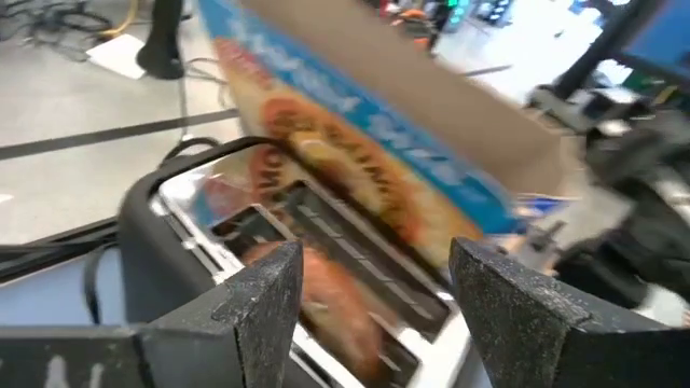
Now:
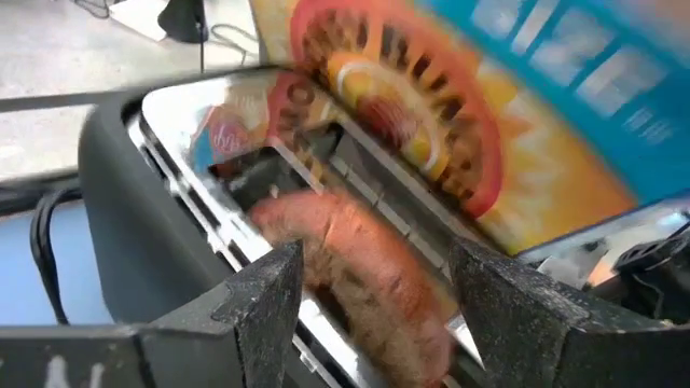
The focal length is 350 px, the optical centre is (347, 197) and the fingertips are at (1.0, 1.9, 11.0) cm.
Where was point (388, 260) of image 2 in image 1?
[336, 282]
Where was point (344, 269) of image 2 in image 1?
[307, 291]
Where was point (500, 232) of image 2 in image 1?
[425, 252]
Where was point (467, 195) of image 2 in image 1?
[399, 227]
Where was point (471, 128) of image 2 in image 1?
[390, 186]
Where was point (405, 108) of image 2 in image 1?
[347, 170]
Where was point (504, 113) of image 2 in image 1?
[404, 180]
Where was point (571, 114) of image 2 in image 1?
[437, 184]
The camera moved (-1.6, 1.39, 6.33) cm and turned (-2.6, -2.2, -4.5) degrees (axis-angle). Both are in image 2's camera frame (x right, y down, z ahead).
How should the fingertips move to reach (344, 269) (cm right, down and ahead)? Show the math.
In image 1: (307, 291)
Lens distortion: small
With the camera's turn undone = (307, 291) rotated by (2.6, 2.2, 4.5) degrees = (314, 271)
Shift in x = 314 - 344 = -30 px
Pixels from centre = 314 - 347 = -33 px
Depth = (focal length * move right - pixels from centre * move ahead) / shift = (350 * (-1.6) - (-33) * 6.33) / (-30) = (-560 - (-208.89)) / (-30) = -351.11 / (-30) = 11.7 cm
Right of the camera = (x - centre x) * depth / focal length = (344 - 347) * 11.7 / 350 = -0.1 cm
Down from the camera = (y - centre y) * depth / focal length = (269 - 197) * 11.7 / 350 = 2.4 cm
From the fingertips = (right, down, depth) - fingertips = (-0.1, 2.4, 11.7) - (1.0, 1.9, 11.0) = (-1.1, 0.5, 0.7) cm
Between the fingers? maybe
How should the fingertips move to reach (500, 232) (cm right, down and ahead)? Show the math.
In image 1: (425, 252)
Lens distortion: small
With the camera's turn undone = (425, 252) rotated by (2.6, 2.2, 4.5) degrees = (435, 243)
Shift in x = 435 - 500 = -65 px
Pixels from centre = 435 - 347 = 88 px
Depth = (focal length * move right - pixels from centre * move ahead) / shift = (350 * (-1.6) - 88 * 6.33) / (-65) = (-560 - 557.04) / (-65) = -1117.04 / (-65) = 17.2 cm
Right of the camera = (x - centre x) * depth / focal length = (500 - 347) * 17.2 / 350 = 7.5 cm
Down from the camera = (y - centre y) * depth / focal length = (232 - 197) * 17.2 / 350 = 1.7 cm
From the fingertips = (right, down, depth) - fingertips = (7.5, 1.7, 17.2) - (1.0, 1.9, 11.0) = (6.5, -0.2, 6.2) cm
Between the fingers? no
